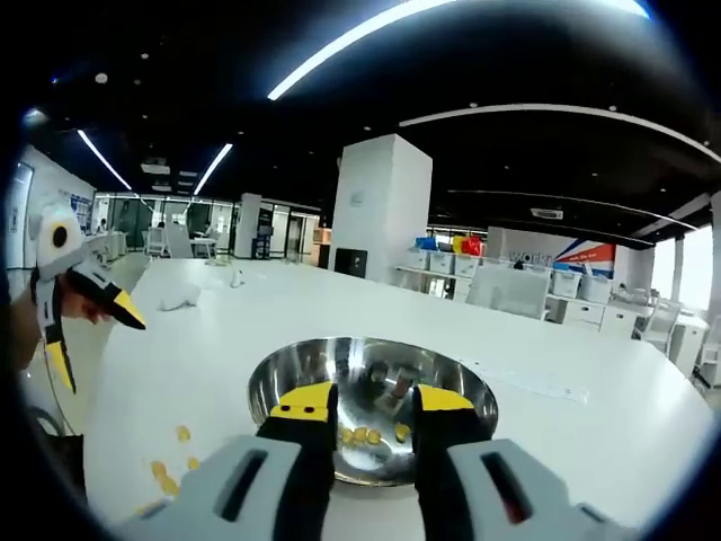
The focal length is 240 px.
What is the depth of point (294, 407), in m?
0.077
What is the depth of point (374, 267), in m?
2.998
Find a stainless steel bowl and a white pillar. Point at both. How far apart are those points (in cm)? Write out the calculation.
Stainless steel bowl: pixel (376, 372), depth ≈ 23.4 cm
White pillar: pixel (384, 180), depth ≈ 294.0 cm
Difference in the image plane ≈ 130.4 cm
Depth difference = 294.0 - 23.4 = 270.6 cm
Total distance = sqrt(difference in the image plane^2 + depth difference^2) = sqrt(130.4^2 + 270.6^2) = 300.4 cm
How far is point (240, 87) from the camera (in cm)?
190.5
